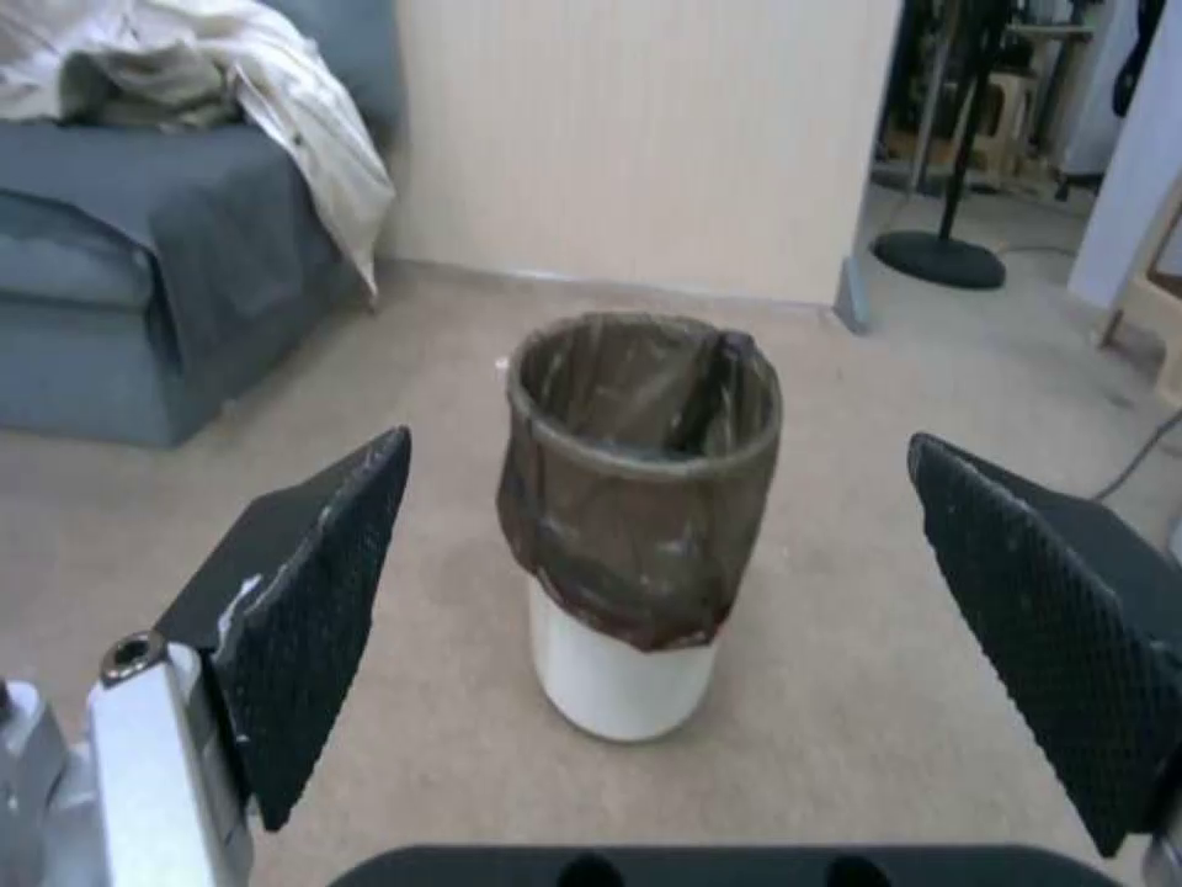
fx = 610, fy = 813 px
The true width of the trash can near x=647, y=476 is 22.7 centimetres.
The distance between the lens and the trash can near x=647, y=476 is 43.5 centimetres.
